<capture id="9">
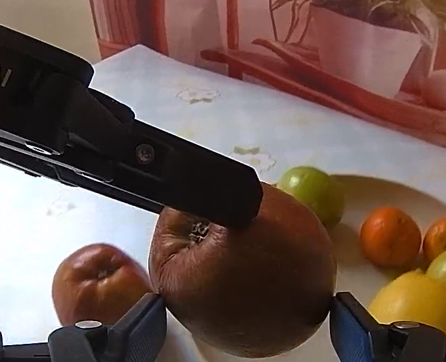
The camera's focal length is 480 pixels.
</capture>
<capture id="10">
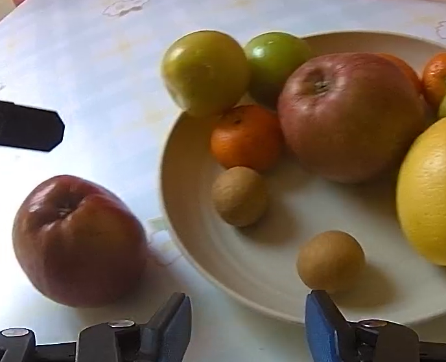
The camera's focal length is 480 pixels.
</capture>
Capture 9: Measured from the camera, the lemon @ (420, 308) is 0.21 m away.
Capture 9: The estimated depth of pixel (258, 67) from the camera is 0.65 m.
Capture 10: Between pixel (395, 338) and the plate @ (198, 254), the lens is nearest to pixel (395, 338).
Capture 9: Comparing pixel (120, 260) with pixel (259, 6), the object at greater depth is pixel (259, 6).
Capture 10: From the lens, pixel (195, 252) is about 0.21 m away.
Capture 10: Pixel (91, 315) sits 0.23 m from the camera.
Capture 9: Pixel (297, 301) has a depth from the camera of 0.13 m.
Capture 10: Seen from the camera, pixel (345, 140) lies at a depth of 0.20 m.
